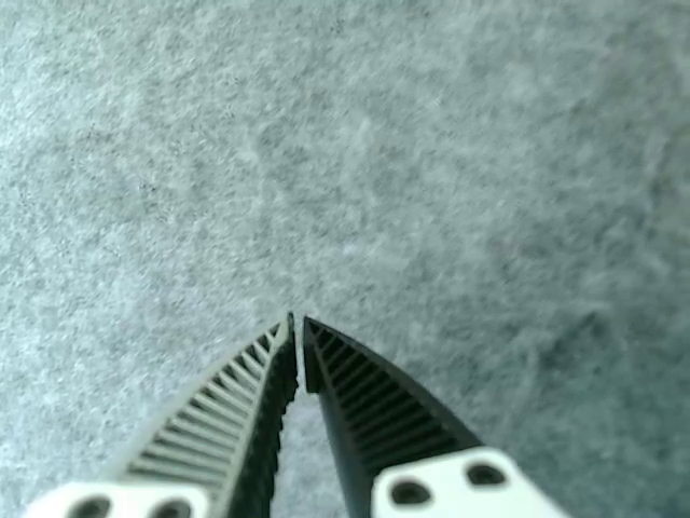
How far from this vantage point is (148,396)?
0.159m

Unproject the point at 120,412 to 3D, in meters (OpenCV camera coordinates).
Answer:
(-0.070, 0.051, 0.160)

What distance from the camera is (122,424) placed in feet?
0.524

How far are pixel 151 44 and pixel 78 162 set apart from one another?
4.9 centimetres

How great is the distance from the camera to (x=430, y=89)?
0.148m

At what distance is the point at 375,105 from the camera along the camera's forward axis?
151 millimetres

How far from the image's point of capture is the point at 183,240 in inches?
6.33

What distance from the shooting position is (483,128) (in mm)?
143

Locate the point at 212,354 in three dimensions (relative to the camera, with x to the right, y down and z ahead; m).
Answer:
(-0.039, 0.031, 0.155)

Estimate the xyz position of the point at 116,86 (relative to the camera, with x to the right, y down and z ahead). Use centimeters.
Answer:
(-7.7, -6.0, 17.4)

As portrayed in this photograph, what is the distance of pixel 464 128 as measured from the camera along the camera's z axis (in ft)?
0.474

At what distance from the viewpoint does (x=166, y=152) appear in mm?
165

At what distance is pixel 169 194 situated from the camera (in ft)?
0.535

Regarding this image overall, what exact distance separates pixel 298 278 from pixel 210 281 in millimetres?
29

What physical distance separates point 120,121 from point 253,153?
5.2 cm

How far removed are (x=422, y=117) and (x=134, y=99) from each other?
0.329ft

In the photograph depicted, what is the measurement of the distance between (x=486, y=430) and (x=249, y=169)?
105 millimetres

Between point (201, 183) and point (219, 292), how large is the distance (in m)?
0.037
